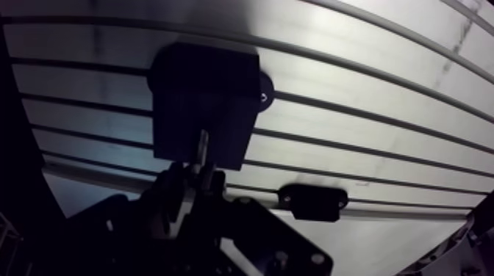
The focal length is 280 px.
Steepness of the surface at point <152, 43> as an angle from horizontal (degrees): 0 deg
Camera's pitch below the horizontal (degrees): 47 deg
